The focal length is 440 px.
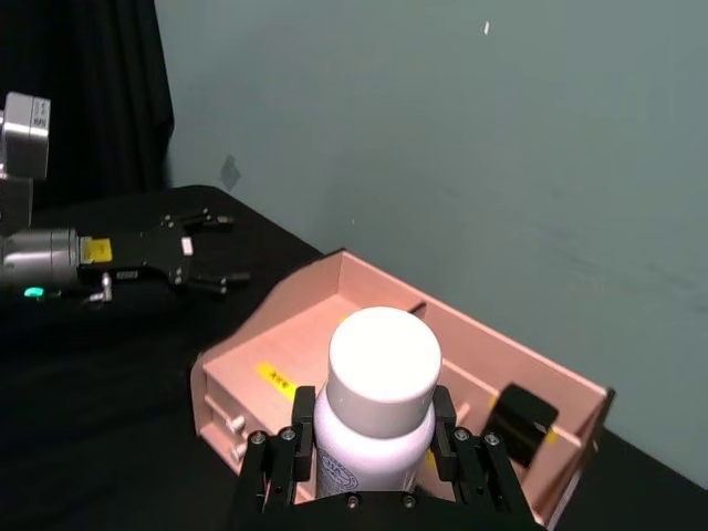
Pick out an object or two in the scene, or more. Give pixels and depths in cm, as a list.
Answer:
- black rectangular bottle [520, 415]: 28.3 cm

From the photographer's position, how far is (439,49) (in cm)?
49.7

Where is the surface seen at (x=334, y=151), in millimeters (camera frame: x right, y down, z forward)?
(-25, -174, 660)

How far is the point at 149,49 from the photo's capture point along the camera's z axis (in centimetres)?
89.0

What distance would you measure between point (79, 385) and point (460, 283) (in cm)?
45.2

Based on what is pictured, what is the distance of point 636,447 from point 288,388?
14.80 inches

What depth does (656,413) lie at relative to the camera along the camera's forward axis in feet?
1.482

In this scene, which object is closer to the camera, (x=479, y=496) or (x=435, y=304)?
(x=479, y=496)

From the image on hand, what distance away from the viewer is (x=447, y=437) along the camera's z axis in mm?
142

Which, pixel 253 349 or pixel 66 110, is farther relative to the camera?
pixel 66 110

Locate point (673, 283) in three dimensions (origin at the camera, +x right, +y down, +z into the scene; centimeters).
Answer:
(30.3, 1.7, 40.6)

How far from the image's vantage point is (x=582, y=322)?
0.477 metres

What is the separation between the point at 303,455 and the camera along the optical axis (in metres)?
0.136

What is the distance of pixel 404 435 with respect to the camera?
0.132 meters

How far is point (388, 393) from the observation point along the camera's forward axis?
0.119 meters

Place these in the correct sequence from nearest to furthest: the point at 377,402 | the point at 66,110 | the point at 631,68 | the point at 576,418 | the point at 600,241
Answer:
the point at 377,402, the point at 576,418, the point at 631,68, the point at 600,241, the point at 66,110

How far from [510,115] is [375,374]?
42.3 centimetres

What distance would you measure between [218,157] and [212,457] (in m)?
0.663
